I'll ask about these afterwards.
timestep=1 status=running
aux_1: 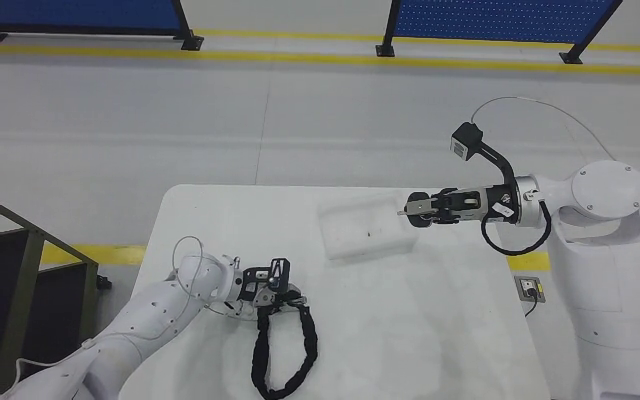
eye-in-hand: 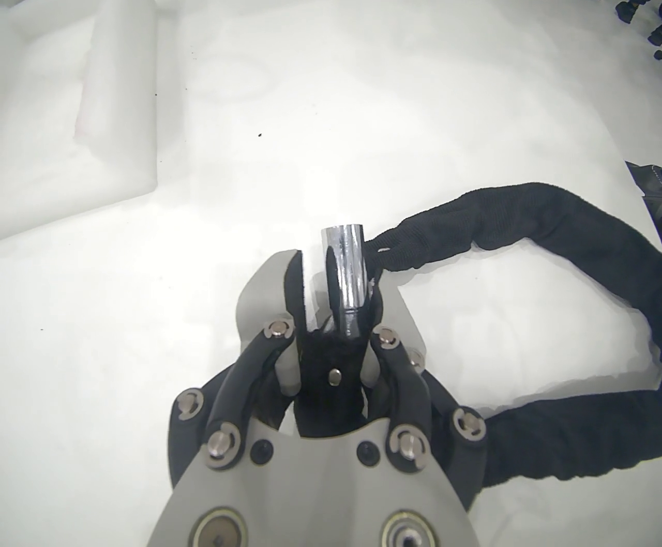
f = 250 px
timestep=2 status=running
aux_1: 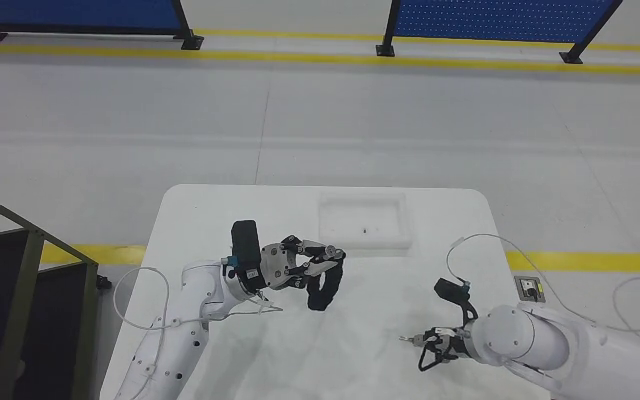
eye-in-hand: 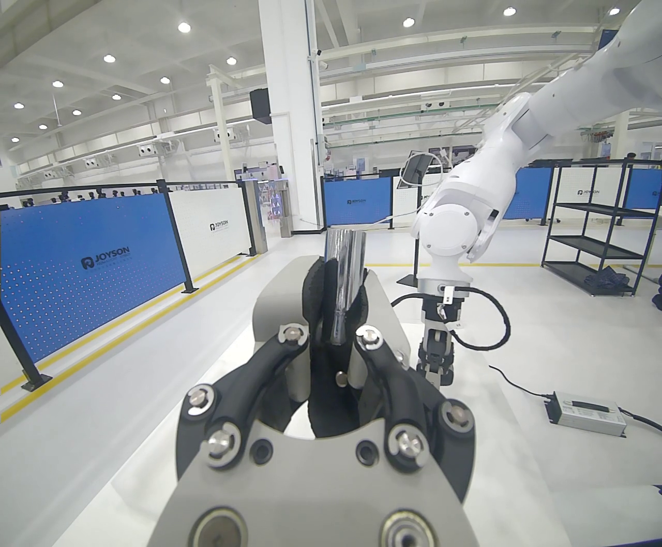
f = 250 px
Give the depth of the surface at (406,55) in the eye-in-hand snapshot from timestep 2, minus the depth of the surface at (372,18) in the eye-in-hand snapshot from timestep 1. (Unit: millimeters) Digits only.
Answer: 4375
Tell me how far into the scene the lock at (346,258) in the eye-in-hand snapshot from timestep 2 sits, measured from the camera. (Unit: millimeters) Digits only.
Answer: 106
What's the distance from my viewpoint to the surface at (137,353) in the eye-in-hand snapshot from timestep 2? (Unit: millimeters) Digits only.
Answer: 1730
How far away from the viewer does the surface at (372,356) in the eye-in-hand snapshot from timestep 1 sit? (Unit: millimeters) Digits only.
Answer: 84
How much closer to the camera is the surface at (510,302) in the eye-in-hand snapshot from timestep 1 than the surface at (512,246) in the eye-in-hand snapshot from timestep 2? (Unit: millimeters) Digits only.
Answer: 3131
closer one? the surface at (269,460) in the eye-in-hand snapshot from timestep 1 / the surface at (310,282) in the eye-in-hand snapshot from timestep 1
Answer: surface at (269,460) in the eye-in-hand snapshot from timestep 1
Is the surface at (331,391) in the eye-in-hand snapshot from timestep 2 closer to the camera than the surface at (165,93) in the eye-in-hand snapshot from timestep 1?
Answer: yes
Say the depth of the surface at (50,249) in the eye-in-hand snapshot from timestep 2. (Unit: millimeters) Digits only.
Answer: 1532
